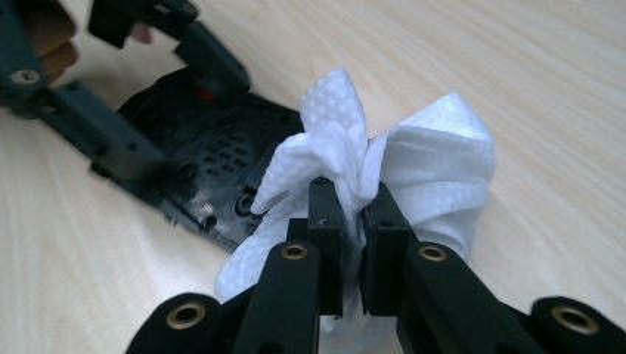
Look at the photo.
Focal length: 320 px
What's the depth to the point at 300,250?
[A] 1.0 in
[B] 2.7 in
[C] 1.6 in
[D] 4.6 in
B
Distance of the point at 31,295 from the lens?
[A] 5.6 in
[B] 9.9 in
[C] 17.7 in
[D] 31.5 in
A
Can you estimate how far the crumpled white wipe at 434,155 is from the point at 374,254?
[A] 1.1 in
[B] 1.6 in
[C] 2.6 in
B
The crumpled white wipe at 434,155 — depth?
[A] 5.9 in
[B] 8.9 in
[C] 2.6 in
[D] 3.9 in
D
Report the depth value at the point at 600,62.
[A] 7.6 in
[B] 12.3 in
A
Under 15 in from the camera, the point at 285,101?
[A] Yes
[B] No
A
